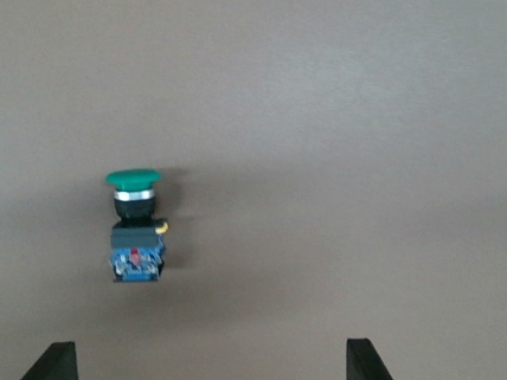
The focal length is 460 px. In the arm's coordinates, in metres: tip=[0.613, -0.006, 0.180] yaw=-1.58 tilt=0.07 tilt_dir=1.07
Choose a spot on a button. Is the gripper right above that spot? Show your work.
Button: pixel (135, 229)
Going straight down, the gripper lands at: (240, 240)
Offset right in the image ~ -0.073 m
Offset up in the image ~ 0.013 m
Image right, in the arm's axes = (cos(yaw), sin(yaw)) = (cos(-1.58), sin(-1.58)) = (-0.009, -1.000)
Image up, in the arm's axes = (-sin(yaw), cos(yaw)) = (1.000, -0.009)
Move = offset right * image right + offset up * image up = -0.073 * (-0.009, -1.000) + 0.013 * (1.000, -0.009) = (0.014, 0.073) m
New position = tip + move = (0.613, -0.006) + (0.014, 0.073) = (0.627, 0.067) m
Length of the move = sqrt(0.014**2 + 0.073**2) = 0.074 m
Lined up (within 0.02 m)? 0.074 >= 0.02, so no
